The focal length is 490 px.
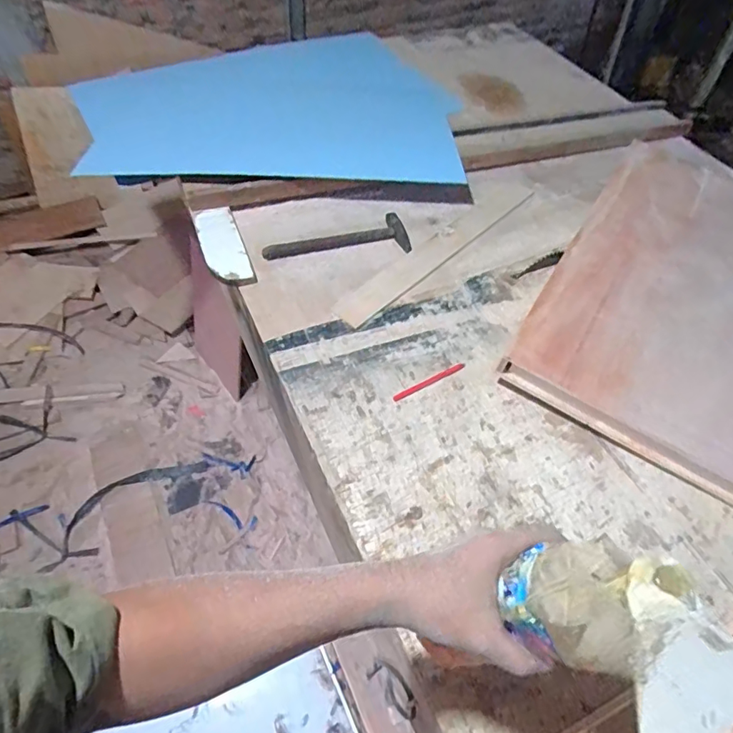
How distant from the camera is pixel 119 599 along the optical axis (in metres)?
0.34

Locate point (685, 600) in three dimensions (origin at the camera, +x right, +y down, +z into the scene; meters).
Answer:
(0.177, 0.130, 0.275)

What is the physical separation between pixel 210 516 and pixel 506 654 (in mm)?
1211

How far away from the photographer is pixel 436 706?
537 millimetres

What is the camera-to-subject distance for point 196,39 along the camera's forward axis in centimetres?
185.5

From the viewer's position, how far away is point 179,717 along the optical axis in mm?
1137

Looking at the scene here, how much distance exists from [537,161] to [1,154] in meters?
1.76

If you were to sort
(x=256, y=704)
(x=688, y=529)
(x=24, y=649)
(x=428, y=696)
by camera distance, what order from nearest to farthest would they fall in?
(x=24, y=649) < (x=428, y=696) < (x=688, y=529) < (x=256, y=704)

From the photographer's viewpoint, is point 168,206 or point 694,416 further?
point 168,206

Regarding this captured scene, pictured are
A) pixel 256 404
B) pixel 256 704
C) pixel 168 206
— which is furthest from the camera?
pixel 168 206

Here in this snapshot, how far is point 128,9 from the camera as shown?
4.965 feet

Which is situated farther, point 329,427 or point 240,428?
point 240,428

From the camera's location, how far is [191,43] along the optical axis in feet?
6.18

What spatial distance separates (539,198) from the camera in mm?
1040

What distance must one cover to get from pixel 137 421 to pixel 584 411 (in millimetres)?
1315

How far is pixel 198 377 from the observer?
1.64 m

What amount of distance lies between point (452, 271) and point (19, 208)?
166.2 cm

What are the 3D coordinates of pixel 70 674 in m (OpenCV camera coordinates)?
(-0.173, 0.180, 0.288)

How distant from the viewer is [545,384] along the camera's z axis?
715 mm

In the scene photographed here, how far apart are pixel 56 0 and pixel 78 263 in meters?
0.79

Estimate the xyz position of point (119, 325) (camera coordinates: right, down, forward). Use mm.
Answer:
(-848, -141, 1698)

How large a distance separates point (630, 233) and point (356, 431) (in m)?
0.63

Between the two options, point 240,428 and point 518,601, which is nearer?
point 518,601
